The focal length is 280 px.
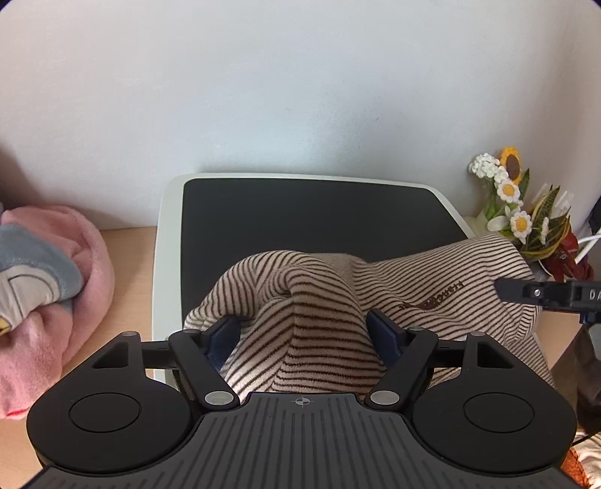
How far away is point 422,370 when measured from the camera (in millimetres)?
73

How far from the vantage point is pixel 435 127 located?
14.11 inches

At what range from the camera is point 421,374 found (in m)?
0.072

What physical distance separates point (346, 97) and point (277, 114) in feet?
0.280

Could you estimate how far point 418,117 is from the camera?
13.35 inches

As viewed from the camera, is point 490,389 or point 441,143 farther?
point 441,143

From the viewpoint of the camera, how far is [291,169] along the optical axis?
0.360 metres

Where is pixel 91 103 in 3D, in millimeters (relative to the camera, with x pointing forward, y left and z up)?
(201, 225, 156)

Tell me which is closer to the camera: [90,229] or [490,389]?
[490,389]

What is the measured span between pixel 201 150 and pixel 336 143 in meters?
0.172

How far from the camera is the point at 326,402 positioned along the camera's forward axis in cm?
6.0

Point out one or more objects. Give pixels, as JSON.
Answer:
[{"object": "black board", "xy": [301, 214]}, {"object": "striped garment", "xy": [432, 286]}]

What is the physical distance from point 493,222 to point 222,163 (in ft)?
1.851

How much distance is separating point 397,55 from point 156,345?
1.174ft

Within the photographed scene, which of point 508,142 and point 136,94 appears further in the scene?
point 508,142

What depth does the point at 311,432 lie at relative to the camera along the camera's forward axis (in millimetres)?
50

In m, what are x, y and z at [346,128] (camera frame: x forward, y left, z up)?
(0.331, -0.056, 0.157)

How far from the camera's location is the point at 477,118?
0.353 meters
